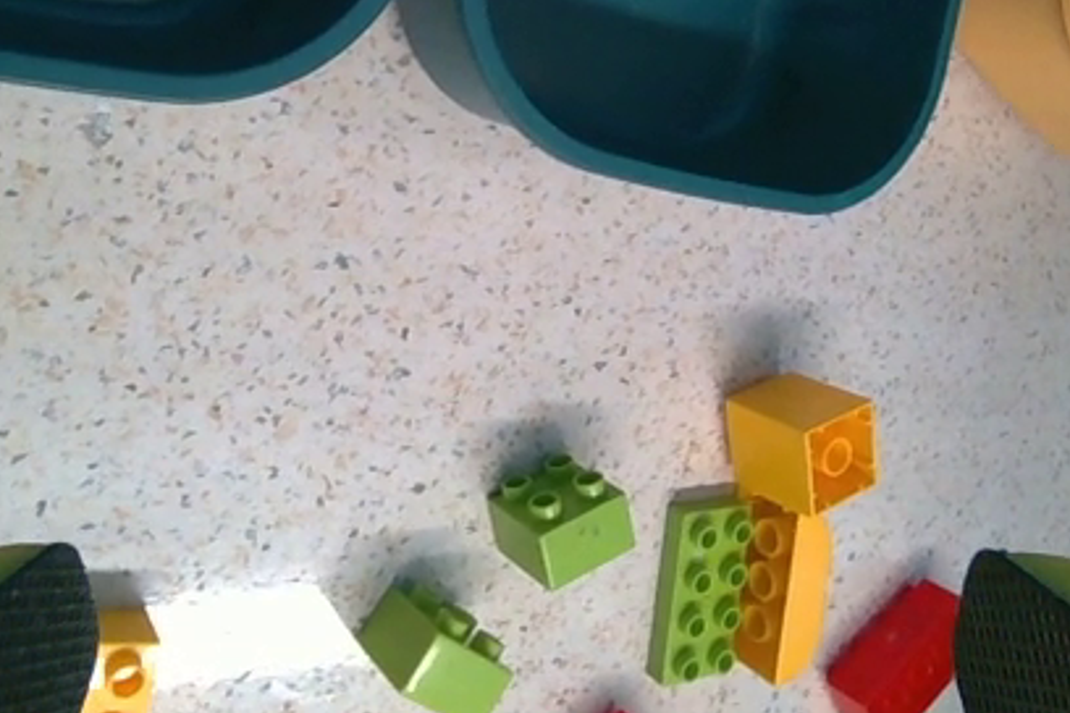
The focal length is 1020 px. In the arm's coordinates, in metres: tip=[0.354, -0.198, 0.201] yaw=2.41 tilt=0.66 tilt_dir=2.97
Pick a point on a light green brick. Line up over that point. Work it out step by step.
Light green brick: at (431, 648)
Where the gripper would land: (111, 277)
Error right in the image ≈ 0.071 m
Error up in the image ≈ -0.106 m
Image right, in the arm's axes = (cos(yaw), sin(yaw)) = (cos(2.41), sin(2.41)) = (-0.744, 0.668)
Image up, in the arm's axes = (-sin(yaw), cos(yaw)) = (-0.668, -0.744)
Move = error right × image right + error up × image up = 0.071 × (-0.744, 0.668) + (-0.106) × (-0.668, -0.744) = (0.018, 0.126) m
Goal = tip + move = (0.354, -0.198) + (0.018, 0.126) = (0.372, -0.072) m
Length of the move = √(0.018² + 0.126²) = 0.127 m
Lined up before moving (within 0.02 m)? 0.127 ≥ 0.02, so no
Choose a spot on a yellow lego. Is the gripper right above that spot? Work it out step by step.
Yellow lego: at (803, 436)
Where the gripper would land: (111, 277)
Error right in the image ≈ 0.197 m
Error up in the image ≈ -0.065 m
Image right, in the arm's axes = (cos(yaw), sin(yaw)) = (cos(2.41), sin(2.41)) = (-0.744, 0.668)
Image up, in the arm's axes = (-sin(yaw), cos(yaw)) = (-0.668, -0.744)
Move = error right × image right + error up × image up = 0.197 × (-0.744, 0.668) + (-0.065) × (-0.668, -0.744) = (-0.103, 0.180) m
Goal = tip + move = (0.354, -0.198) + (-0.103, 0.180) = (0.251, -0.018) m
Length of the move = √((-0.103)² + 0.180²) = 0.207 m
Lined up (within 0.02 m)? 0.207 ≥ 0.02, so no
